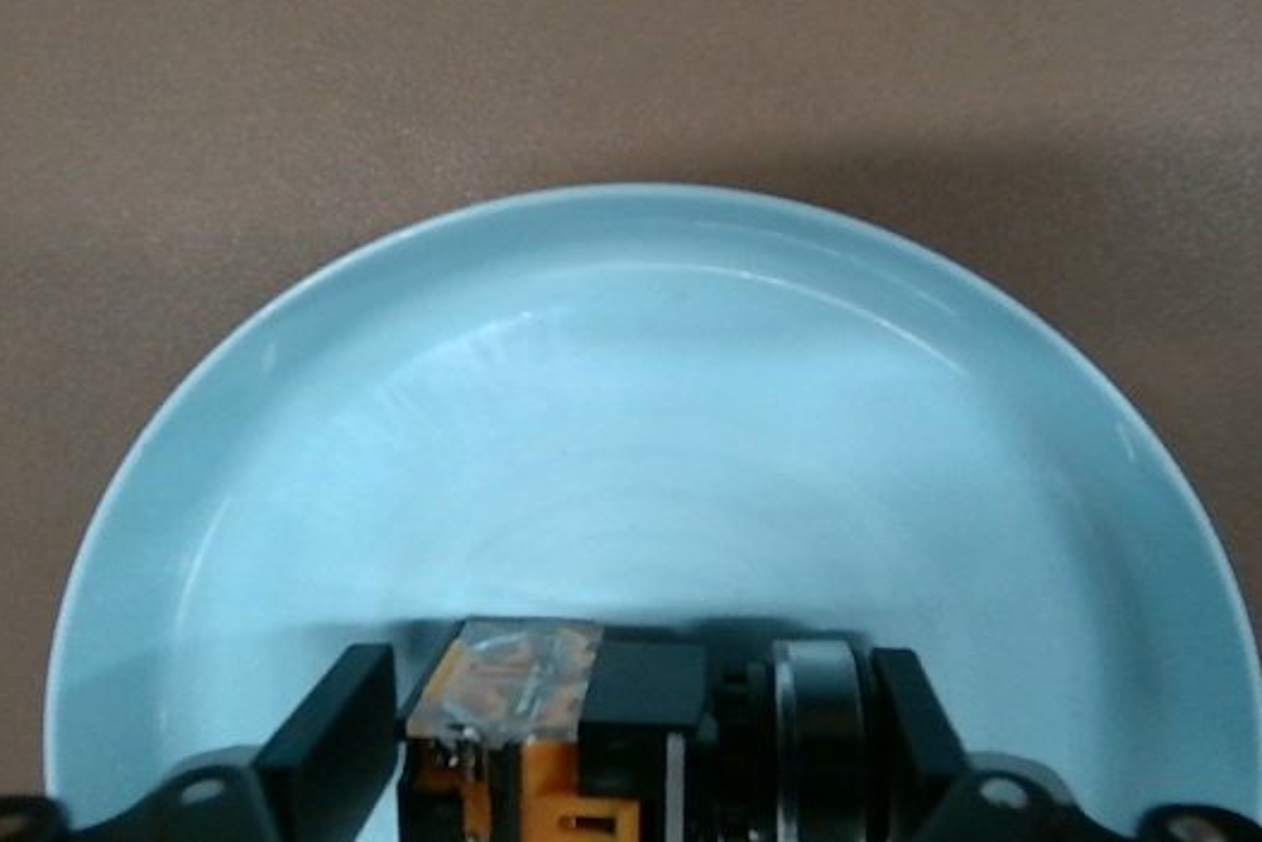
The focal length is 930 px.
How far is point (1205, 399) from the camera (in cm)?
14.9
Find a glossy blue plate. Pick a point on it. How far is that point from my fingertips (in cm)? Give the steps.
Where the fingertips would meet: at (630, 709), depth ≈ 16.4 cm
Glossy blue plate: at (636, 406), depth ≈ 14.2 cm
Forward = object depth − fingertip depth = 14.2 − 16.4 = -2.2 cm
Right of the fingertips ≈ 0.2 cm
Down from the fingertips ≈ -5.5 cm
Distance = √(forward² + right² + down²) = √((-2.2)² + 0.2² + (-5.5)²) = 5.9 cm
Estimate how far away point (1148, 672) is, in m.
0.143
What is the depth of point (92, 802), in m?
0.144
